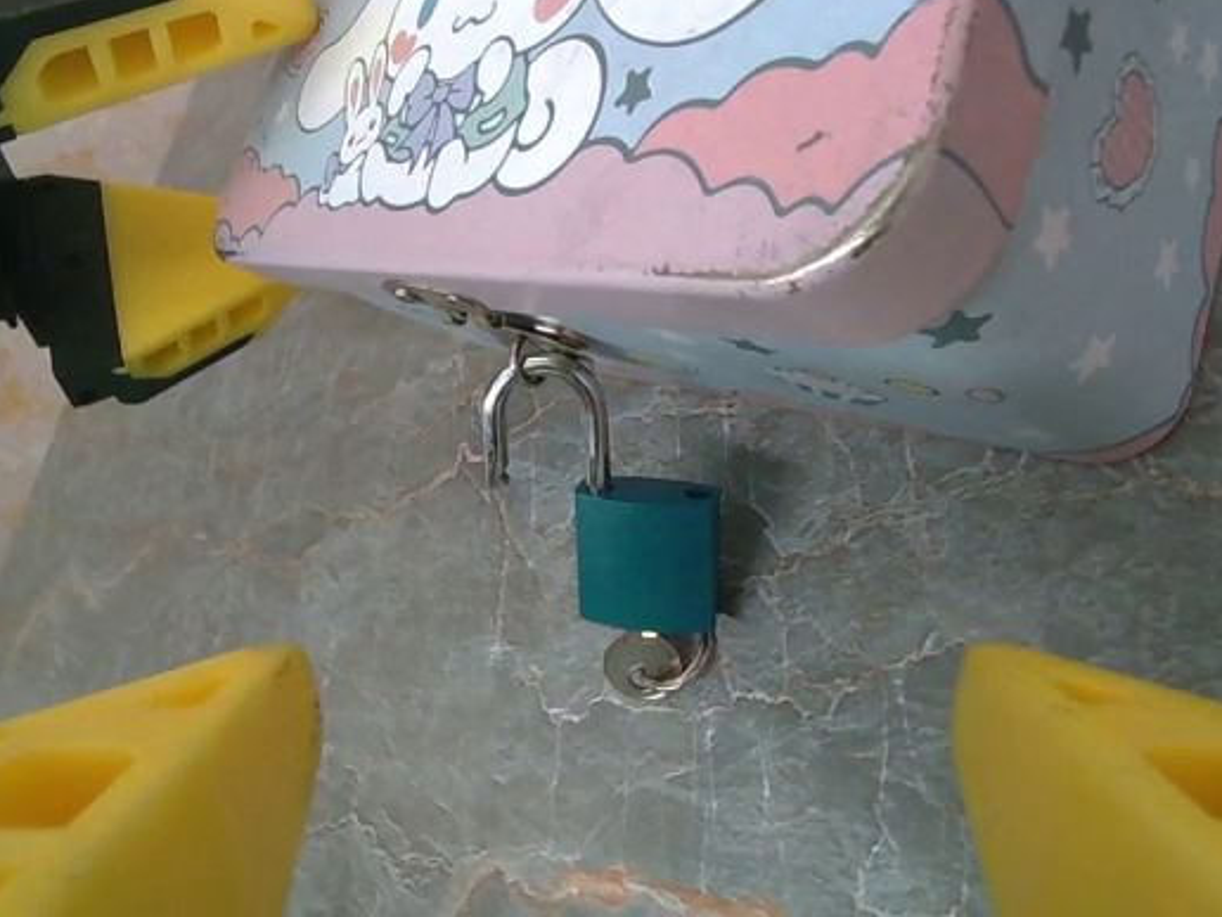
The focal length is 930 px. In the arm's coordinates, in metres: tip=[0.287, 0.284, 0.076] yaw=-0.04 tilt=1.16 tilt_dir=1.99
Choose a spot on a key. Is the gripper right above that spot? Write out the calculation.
Key: at (657, 664)
Spot straight below the gripper: (937, 733)
Error right in the image ≈ -0.053 m
Error up in the image ≈ 0.016 m
Image right, in the arm's axes = (cos(yaw), sin(yaw)) = (cos(-0.04), sin(-0.04)) = (0.999, -0.040)
Image up, in the arm's axes = (-sin(yaw), cos(yaw)) = (0.040, 0.999)
Move = error right × image right + error up × image up = -0.053 × (0.999, -0.040) + 0.016 × (0.040, 0.999) = (-0.052, 0.018) m
New position = tip + move = (0.287, 0.284) + (-0.052, 0.018) = (0.235, 0.302) m
Distance to move = √((-0.052)² + 0.018²) = 0.055 m
Lined up (within 0.02 m)? 0.055 ≥ 0.02, so no
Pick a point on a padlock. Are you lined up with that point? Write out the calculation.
Padlock: at (650, 553)
Spot straight below the gripper: (937, 733)
Error right in the image ≈ -0.032 m
Error up in the image ≈ 0.028 m
Image right, in the arm's axes = (cos(yaw), sin(yaw)) = (cos(-0.04), sin(-0.04)) = (0.999, -0.040)
Image up, in the arm's axes = (-sin(yaw), cos(yaw)) = (0.040, 0.999)
Move = error right × image right + error up × image up = -0.032 × (0.999, -0.040) + 0.028 × (0.040, 0.999) = (-0.031, 0.029) m
New position = tip + move = (0.287, 0.284) + (-0.031, 0.029) = (0.256, 0.313) m
Distance to move = √((-0.031)² + 0.029²) = 0.042 m
Lined up (within 0.02 m)? 0.042 ≥ 0.02, so no
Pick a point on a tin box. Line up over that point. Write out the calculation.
Tin box: at (813, 43)
Spot straight below the gripper: (937, 733)
Error right in the image ≈ 0.039 m (measured parallel to the ground, though from here the point appears left of the landing spot)
Error up in the image ≈ 0.049 m
Image right, in the arm's axes = (cos(yaw), sin(yaw)) = (cos(-0.04), sin(-0.04)) = (0.999, -0.040)
Image up, in the arm's axes = (-sin(yaw), cos(yaw)) = (0.040, 0.999)
Move = error right × image right + error up × image up = 0.039 × (0.999, -0.040) + 0.049 × (0.040, 0.999) = (0.041, 0.047) m
New position = tip + move = (0.287, 0.284) + (0.041, 0.047) = (0.328, 0.331) m
Distance to move = √(0.041² + 0.047²) = 0.062 m
Lined up to begin with (within 0.02 m)? 0.062 ≥ 0.02, so no
